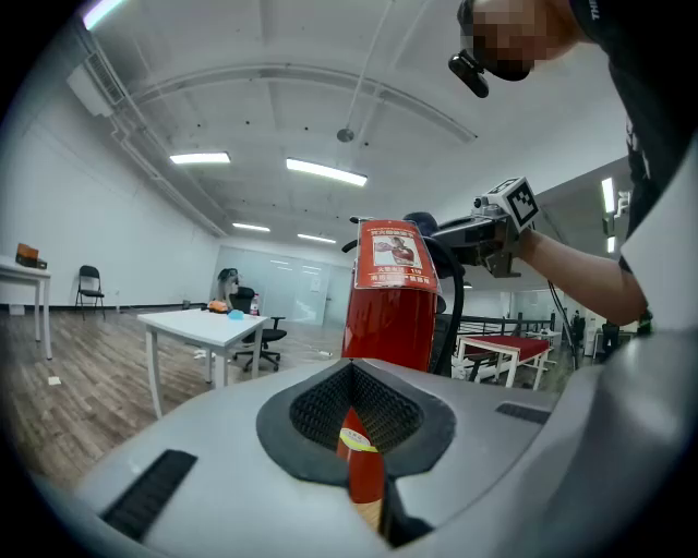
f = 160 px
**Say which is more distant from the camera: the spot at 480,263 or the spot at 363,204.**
spot at 363,204

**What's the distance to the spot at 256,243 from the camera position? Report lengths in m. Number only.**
5.65

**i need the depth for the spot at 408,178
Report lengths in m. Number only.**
3.06

